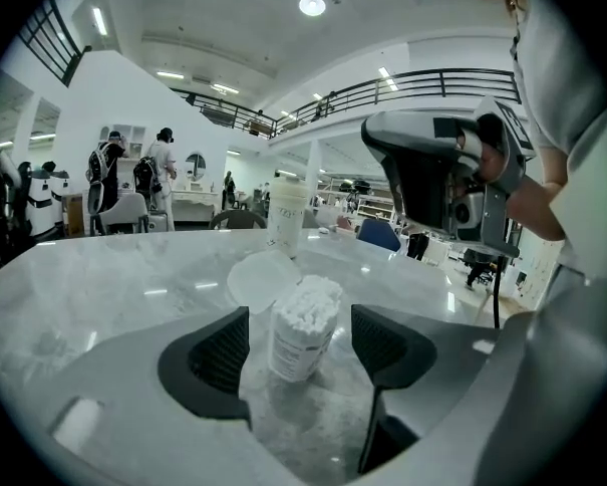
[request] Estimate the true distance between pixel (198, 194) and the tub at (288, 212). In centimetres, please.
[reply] Approx. 301.7cm.
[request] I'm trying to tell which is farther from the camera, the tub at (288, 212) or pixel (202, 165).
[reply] Pixel (202, 165).
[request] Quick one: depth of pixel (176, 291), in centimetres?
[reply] Approx. 18.6cm.
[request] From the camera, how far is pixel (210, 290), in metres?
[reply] Approx. 0.211m.
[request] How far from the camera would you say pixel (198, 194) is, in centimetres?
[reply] Approx. 243.8cm.
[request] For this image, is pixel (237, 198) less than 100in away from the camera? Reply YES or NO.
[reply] NO.
